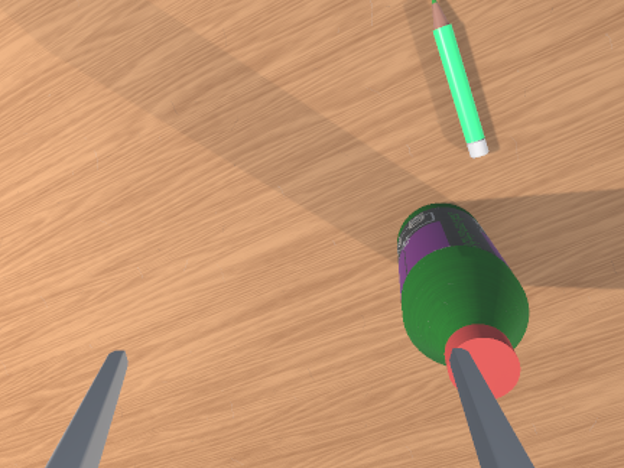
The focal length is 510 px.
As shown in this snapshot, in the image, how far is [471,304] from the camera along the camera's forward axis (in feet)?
0.813

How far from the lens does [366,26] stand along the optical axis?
364mm

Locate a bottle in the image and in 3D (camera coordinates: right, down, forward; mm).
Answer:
[460,293], at (72, 29, 254)

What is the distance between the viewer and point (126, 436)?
498 millimetres

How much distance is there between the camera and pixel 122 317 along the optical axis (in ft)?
1.512

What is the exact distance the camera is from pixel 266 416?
468 mm

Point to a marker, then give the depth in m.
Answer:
(458,83), 0.354 m

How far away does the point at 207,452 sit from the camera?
0.489 m

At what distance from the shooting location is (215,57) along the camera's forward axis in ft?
1.261

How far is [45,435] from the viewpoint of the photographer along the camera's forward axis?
0.512 metres

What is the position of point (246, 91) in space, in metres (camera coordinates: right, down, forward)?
(-0.052, -0.111, 0.389)

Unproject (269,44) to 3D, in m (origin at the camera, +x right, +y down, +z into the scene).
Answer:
(-0.033, -0.144, 0.376)
